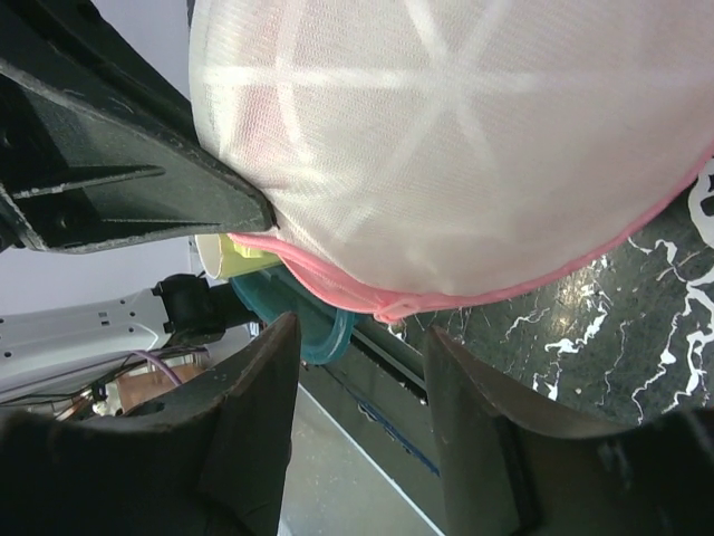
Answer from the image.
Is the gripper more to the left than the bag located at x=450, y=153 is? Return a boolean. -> True
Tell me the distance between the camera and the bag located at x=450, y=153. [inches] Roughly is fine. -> 5 in.
